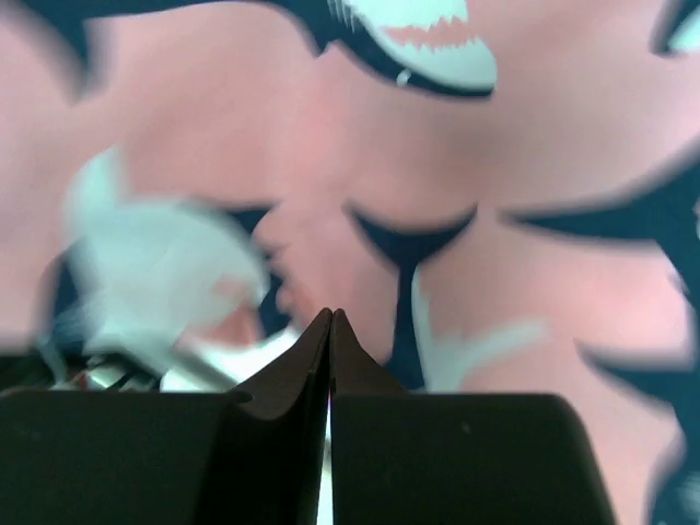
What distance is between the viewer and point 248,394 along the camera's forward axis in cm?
7.5

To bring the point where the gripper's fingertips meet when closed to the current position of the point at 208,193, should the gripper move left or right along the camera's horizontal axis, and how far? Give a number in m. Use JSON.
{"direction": "left", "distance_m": 0.053}

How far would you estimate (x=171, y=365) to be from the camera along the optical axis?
0.276 m

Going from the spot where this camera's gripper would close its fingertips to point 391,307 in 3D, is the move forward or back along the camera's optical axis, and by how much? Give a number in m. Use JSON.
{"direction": "forward", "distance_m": 0.029}

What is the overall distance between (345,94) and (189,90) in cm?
6.3

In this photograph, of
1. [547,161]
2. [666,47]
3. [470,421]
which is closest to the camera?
[470,421]

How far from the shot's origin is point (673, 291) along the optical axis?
133mm

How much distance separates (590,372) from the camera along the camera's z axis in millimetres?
159

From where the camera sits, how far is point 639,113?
0.368ft

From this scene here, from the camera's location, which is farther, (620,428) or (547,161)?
(620,428)

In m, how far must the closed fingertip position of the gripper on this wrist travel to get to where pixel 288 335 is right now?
0.065

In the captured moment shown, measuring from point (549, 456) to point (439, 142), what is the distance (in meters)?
0.119

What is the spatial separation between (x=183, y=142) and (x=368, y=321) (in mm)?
106

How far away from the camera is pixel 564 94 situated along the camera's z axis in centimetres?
11.6

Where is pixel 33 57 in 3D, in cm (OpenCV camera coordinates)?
(-13.2, -8.7, 17.7)

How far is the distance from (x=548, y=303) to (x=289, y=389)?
0.358 feet

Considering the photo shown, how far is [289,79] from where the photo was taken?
14.6 centimetres

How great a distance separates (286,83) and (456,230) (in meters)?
0.078

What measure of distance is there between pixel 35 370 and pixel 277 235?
0.236 metres

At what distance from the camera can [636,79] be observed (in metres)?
0.108

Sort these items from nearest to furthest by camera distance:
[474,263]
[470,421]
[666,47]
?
[470,421] < [666,47] < [474,263]

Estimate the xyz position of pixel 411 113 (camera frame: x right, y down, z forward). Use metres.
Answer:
(0.019, -0.048, 0.135)

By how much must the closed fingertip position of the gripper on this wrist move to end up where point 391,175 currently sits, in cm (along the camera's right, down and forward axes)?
(2.0, -4.8, -0.1)

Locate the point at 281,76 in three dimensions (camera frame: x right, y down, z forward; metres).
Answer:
(-0.024, -0.065, 0.146)

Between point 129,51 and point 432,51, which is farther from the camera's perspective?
point 129,51

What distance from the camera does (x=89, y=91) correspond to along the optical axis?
175 millimetres

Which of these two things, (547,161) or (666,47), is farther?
(547,161)
